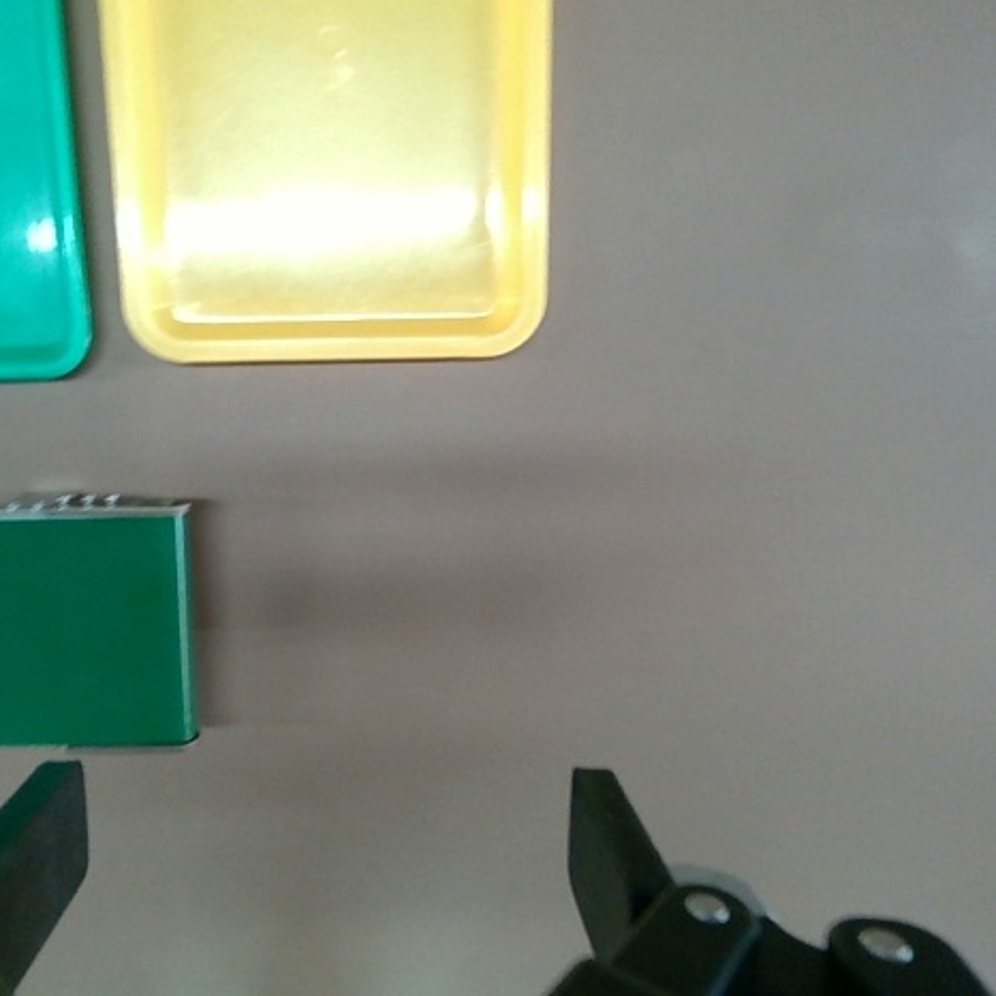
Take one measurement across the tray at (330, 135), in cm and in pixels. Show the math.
Actual span ≈ 26.6 cm
Edge pixels: (114, 165), (548, 165)
Apparent span = 548 − 114 = 434 px
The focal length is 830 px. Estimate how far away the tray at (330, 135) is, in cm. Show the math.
Distance = focal length × actual span / apparent span = 830 × 26.6 / 434 = 50.9 cm
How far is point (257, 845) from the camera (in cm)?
61.7
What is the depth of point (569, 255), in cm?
54.4
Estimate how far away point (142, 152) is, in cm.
50.7
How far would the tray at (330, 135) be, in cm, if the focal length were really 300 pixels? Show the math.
Distance = focal length × actual span / apparent span = 300 × 26.6 / 434 = 18.4 cm
